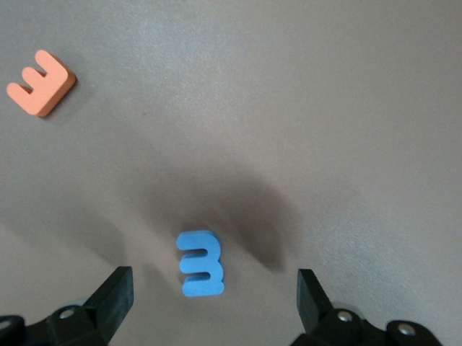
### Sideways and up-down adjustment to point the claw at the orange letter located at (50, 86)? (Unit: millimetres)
left 86; up 111

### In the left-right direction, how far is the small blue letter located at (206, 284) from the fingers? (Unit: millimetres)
left 5

